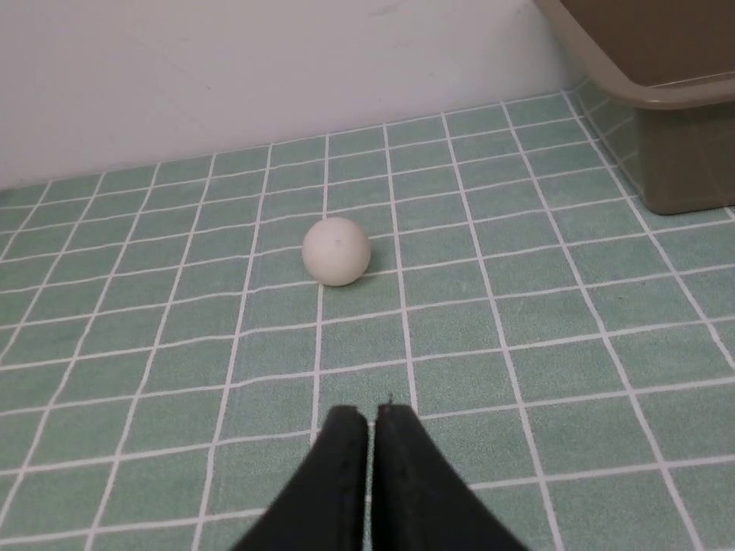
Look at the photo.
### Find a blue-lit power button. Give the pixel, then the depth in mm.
blue-lit power button not visible

### Range to point (444, 464)?
94 millimetres

### The ball and point (249, 34): which one is nearer to the camera?
the ball

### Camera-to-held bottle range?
not visible

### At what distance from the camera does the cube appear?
cube not visible

### What distance separates point (558, 109) from the camera?
552 millimetres

